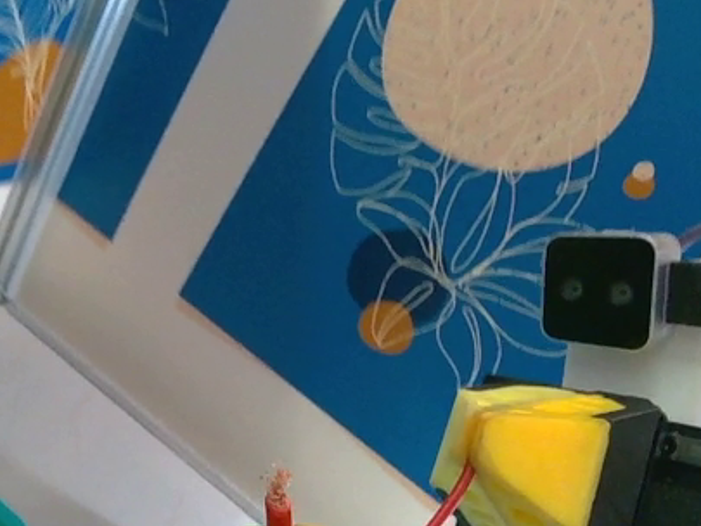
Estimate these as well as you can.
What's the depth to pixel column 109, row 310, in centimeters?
86.0 cm
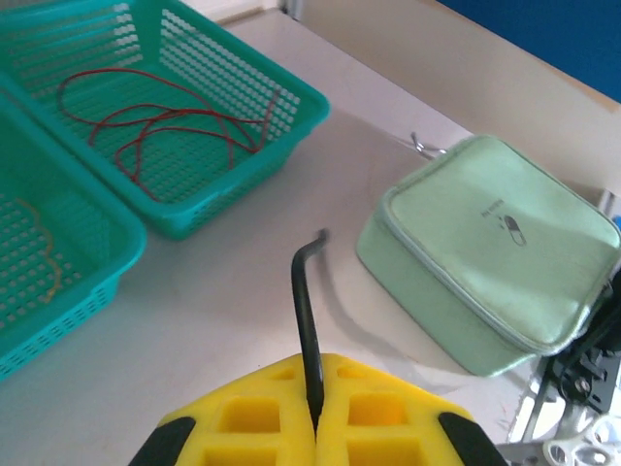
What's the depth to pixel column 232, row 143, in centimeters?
53.0 cm
